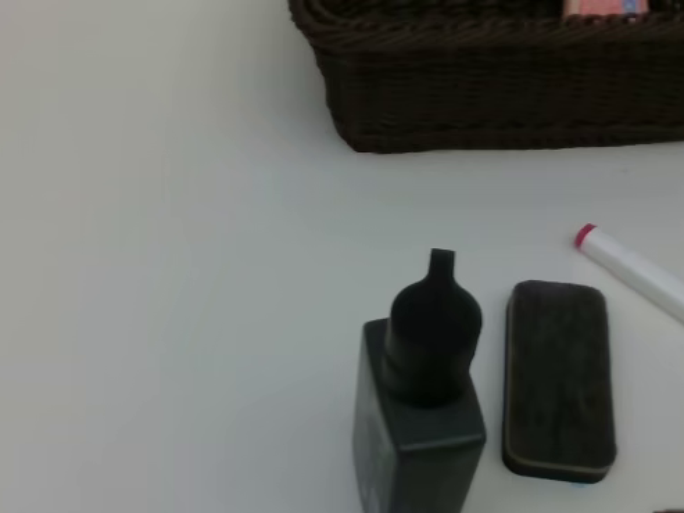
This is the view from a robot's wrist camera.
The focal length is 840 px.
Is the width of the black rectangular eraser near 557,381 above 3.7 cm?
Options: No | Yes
Yes
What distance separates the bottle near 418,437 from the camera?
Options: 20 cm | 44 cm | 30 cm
30 cm
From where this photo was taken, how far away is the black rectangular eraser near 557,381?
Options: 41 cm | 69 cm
41 cm
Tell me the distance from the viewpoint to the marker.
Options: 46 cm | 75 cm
46 cm
